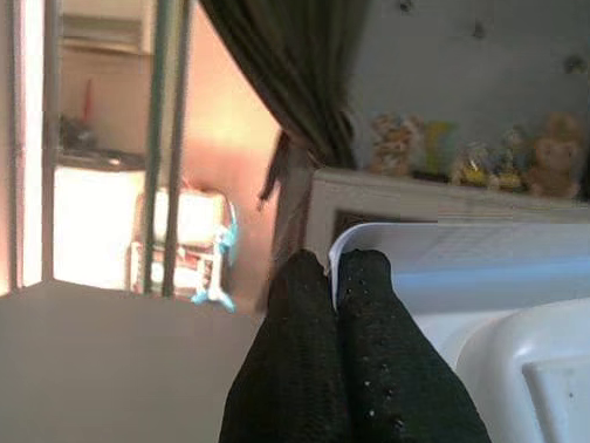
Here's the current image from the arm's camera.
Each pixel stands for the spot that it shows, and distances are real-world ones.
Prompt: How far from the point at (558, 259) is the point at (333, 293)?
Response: 3.0 inches.

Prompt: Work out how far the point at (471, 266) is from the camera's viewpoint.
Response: 4.8 inches.

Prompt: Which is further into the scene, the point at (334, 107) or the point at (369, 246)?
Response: The point at (334, 107).

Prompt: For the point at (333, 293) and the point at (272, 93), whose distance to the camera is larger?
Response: The point at (272, 93).

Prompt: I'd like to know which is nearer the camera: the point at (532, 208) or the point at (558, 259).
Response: The point at (558, 259).

